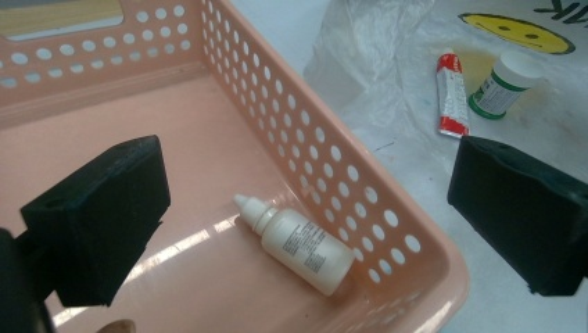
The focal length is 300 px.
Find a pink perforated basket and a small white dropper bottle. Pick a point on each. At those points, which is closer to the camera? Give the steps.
Pink perforated basket: pixel (176, 75), depth ≈ 28.1 cm
Small white dropper bottle: pixel (312, 253), depth ≈ 16.9 cm
Depths: 16.9 < 28.1
Closer to the camera: small white dropper bottle
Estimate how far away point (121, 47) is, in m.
0.248
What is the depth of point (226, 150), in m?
0.240
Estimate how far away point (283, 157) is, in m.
0.219
